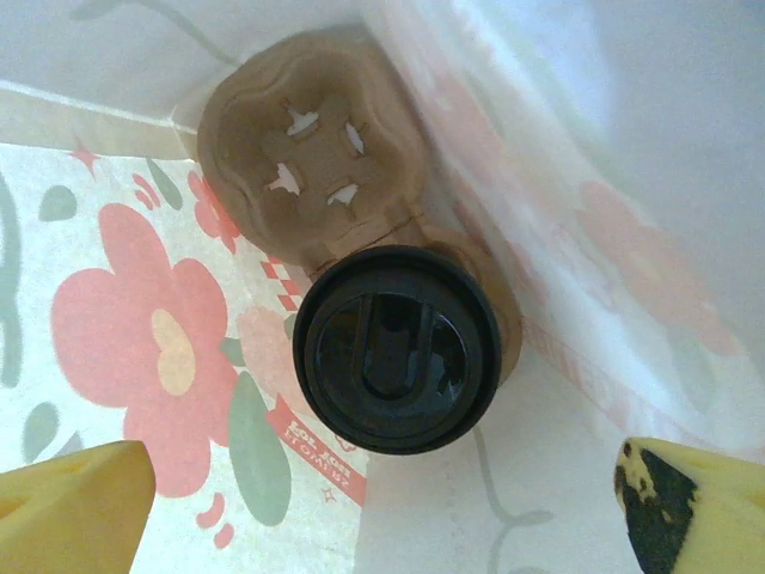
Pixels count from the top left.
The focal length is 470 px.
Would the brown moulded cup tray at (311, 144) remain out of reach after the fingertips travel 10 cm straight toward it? yes
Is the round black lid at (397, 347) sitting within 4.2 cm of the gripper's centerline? yes
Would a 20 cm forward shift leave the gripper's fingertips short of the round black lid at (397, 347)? no
